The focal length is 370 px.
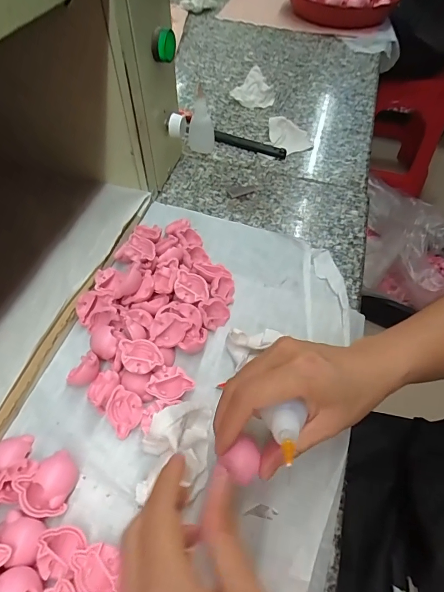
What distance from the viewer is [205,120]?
480mm

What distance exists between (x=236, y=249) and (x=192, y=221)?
0.066m

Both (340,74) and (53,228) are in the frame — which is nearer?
(53,228)

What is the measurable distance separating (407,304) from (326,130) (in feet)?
2.744

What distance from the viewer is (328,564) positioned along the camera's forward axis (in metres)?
0.239

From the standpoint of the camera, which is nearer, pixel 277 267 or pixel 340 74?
pixel 277 267

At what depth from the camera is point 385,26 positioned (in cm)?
76.4

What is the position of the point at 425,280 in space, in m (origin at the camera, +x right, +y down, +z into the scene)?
(0.612, -0.046, 1.102)

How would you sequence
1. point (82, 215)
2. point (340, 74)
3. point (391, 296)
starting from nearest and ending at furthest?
1. point (82, 215)
2. point (340, 74)
3. point (391, 296)

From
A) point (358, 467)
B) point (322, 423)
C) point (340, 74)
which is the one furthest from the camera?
point (340, 74)

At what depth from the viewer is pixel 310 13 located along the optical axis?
79.6cm

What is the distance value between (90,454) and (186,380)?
3.45 inches

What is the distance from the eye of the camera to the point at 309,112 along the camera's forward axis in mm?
583

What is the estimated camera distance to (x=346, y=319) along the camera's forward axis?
346 millimetres

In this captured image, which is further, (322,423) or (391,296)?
(391,296)

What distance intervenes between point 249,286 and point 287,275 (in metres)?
0.043

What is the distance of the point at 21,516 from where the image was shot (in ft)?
0.775

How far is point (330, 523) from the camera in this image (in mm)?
252

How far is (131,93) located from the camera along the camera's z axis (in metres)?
0.339

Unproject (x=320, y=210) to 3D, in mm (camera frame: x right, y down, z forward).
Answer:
(118, -103, 442)

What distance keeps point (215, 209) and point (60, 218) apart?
0.172 metres

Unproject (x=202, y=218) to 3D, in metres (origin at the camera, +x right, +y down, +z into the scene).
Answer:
(-0.023, -0.090, 0.426)

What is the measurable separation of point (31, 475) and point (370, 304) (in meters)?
1.073
